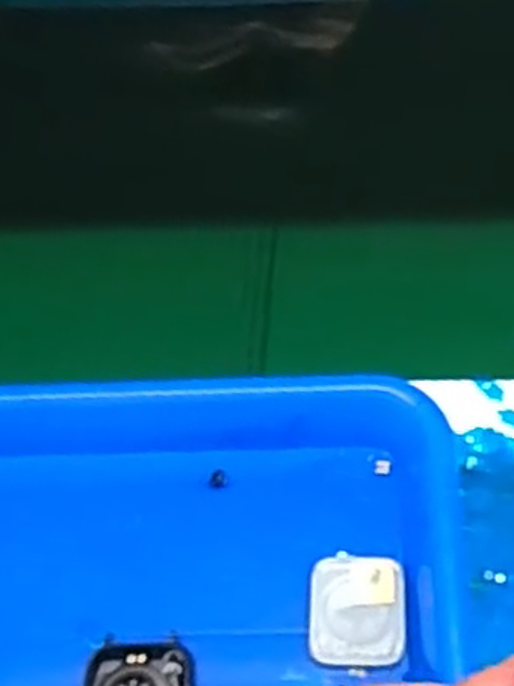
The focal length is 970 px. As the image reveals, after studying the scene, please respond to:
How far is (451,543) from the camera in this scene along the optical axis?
0.335 meters

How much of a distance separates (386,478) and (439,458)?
0.034m

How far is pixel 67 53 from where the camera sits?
2.996 ft

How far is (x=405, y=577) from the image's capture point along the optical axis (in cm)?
34.9

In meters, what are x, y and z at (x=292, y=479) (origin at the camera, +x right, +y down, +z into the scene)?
(0.015, 0.056, 0.400)

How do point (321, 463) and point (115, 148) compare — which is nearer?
point (321, 463)

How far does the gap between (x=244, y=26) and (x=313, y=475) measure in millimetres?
603

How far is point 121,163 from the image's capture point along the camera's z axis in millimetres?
1013

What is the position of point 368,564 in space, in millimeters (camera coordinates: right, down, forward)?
(41, 81, 354)

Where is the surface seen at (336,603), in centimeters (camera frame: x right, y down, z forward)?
(2.9, 9.3, 34.7)

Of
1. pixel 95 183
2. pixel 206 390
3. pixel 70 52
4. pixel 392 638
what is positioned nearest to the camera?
pixel 392 638

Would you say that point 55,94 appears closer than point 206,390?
No

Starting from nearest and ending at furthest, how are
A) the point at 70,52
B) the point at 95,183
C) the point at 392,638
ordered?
the point at 392,638 < the point at 70,52 < the point at 95,183

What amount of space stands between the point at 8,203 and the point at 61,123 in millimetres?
93

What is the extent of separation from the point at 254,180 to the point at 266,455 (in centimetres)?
72.1

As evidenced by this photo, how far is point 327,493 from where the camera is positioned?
395 mm

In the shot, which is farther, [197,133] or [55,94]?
[197,133]

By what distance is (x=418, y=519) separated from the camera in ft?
1.162

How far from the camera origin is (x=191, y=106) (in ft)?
3.348

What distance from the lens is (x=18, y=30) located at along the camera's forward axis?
0.878 meters

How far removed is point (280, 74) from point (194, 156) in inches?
4.97

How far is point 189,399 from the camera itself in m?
0.400

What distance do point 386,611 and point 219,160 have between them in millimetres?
782
